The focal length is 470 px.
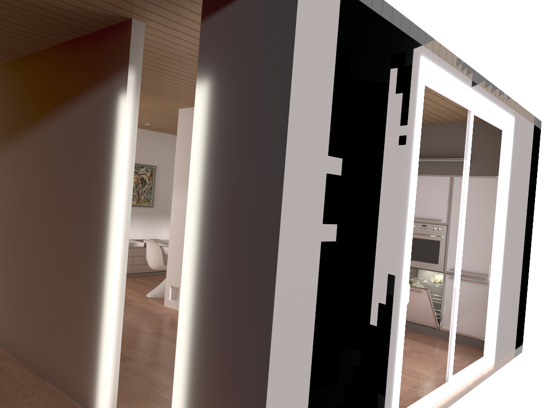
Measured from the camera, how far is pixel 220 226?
248 cm

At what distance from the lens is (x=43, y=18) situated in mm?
3267

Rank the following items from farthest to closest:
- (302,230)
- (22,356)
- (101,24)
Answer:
(22,356) > (101,24) > (302,230)

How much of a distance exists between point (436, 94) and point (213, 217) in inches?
117

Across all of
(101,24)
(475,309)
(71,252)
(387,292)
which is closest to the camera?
(387,292)

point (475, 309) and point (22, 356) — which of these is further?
point (475, 309)

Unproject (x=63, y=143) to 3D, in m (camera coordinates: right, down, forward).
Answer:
(-1.64, -0.48, 3.71)

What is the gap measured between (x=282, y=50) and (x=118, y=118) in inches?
57.3

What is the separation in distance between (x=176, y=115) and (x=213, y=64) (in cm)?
461

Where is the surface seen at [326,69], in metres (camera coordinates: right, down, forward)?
(0.28, -0.69, 2.40)

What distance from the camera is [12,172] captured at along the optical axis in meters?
4.37

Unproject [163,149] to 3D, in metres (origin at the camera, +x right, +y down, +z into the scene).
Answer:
(-2.14, -1.08, 9.31)

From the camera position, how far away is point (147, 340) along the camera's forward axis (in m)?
4.91

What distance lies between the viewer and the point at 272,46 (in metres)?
2.29

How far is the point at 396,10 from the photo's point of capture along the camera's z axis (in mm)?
2904

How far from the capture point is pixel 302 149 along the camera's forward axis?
7.53 ft

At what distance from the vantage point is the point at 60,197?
12.2ft

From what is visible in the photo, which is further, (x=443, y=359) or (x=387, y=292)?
(x=443, y=359)

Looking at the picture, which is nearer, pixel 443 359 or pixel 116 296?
pixel 116 296

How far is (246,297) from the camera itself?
2334 mm

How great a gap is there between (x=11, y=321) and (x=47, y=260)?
907 millimetres

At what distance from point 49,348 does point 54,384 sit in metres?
0.28

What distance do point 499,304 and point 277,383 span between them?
3632mm
